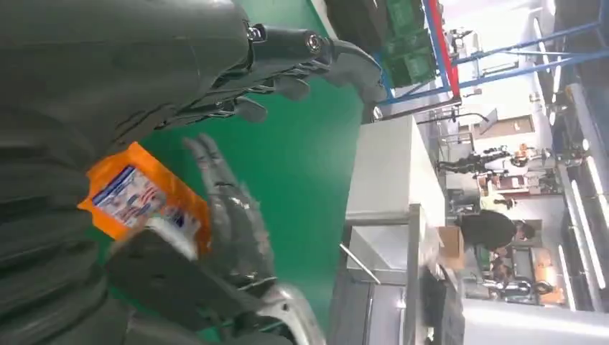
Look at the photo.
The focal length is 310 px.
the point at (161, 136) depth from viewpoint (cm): 34.4
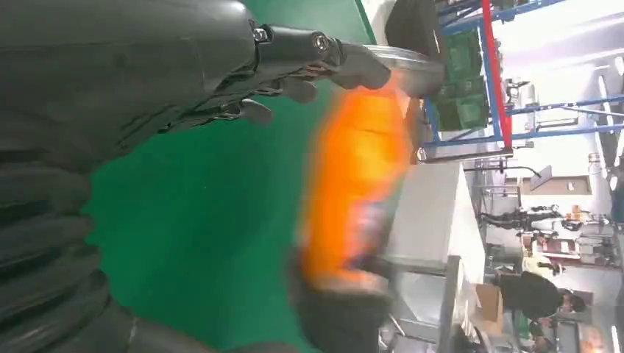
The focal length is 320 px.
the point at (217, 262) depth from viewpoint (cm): 32.5
